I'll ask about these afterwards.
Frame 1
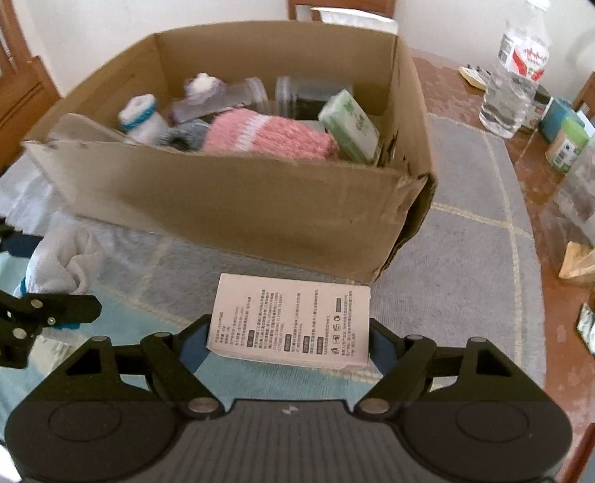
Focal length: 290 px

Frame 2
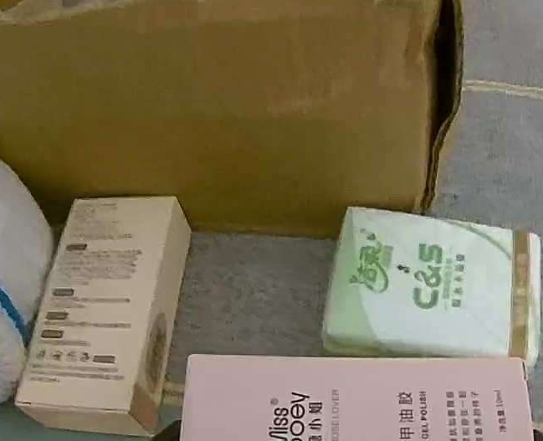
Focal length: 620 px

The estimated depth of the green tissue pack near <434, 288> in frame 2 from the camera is 17.5 cm.
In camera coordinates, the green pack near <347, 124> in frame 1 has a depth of 21.7 cm.
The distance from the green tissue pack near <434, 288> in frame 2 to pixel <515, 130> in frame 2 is 9.9 cm.
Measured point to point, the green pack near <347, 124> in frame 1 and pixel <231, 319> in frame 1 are 17.6 cm apart.
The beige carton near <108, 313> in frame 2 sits 18.5 cm from the camera.
